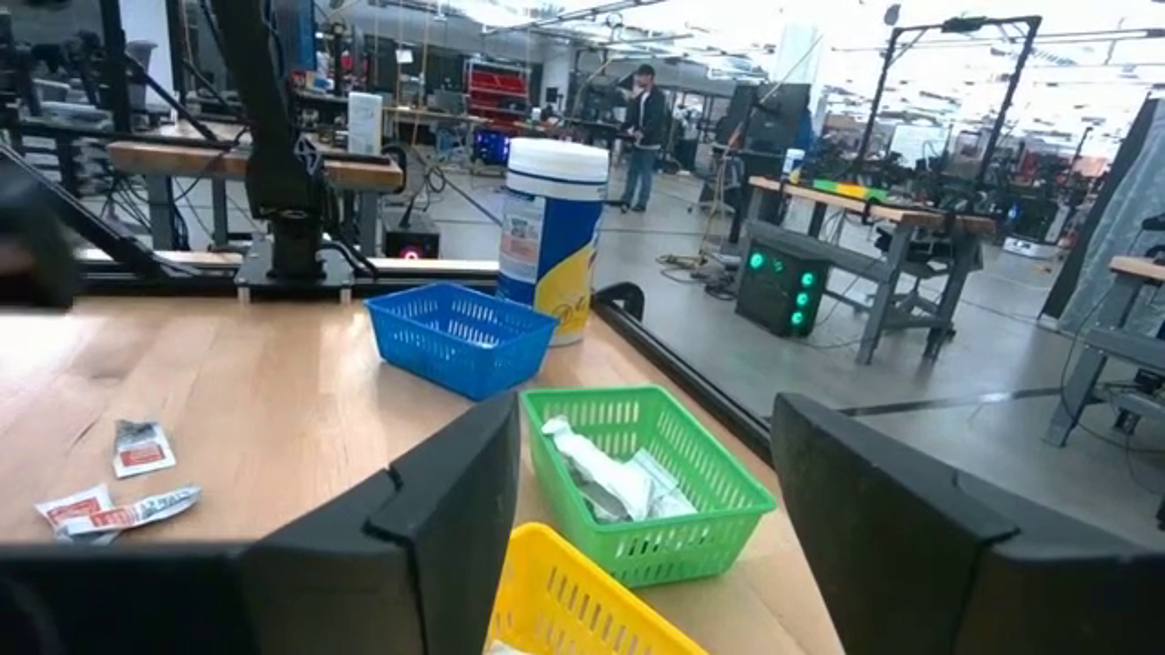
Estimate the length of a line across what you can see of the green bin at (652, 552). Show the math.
True size ≈ 16.9 cm
Opposite edges: (539, 390), (725, 569)
Size in pixels = √((725 - 539)² + (569 - 390)²) = 258 px
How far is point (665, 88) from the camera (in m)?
4.294
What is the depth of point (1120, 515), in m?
1.907
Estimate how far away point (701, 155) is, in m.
4.406
